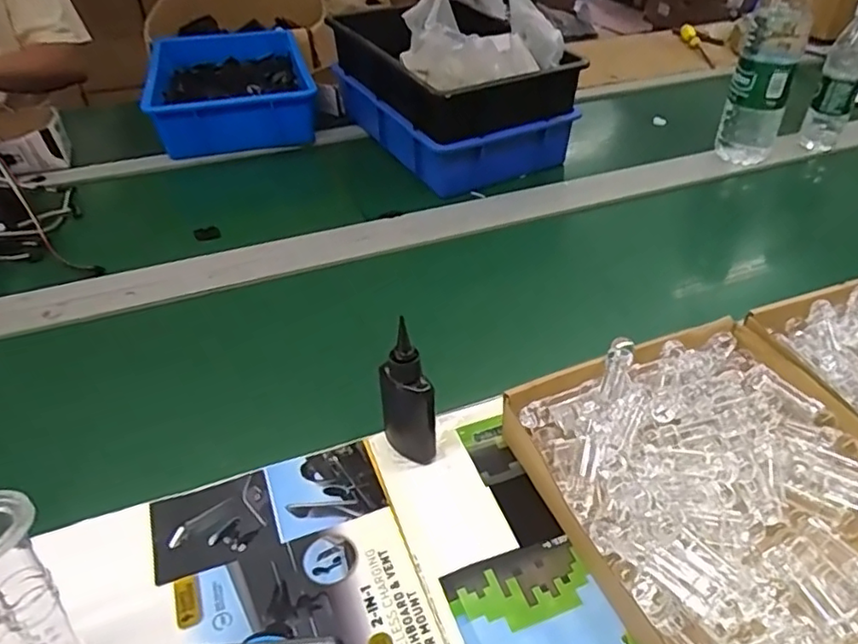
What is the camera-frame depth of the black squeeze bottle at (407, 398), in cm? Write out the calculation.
Opposite edges: (400, 315), (415, 463)
True span across the line of sight ~ 12.7 cm
Span in the image = sqrt((415 - 400)**2 + (463 - 315)**2) = 149 px
Focal length ~ 620 px
Distance from the camera = focal length * true span / span in the image = 620 * 12.7 / 149 = 52.8 cm
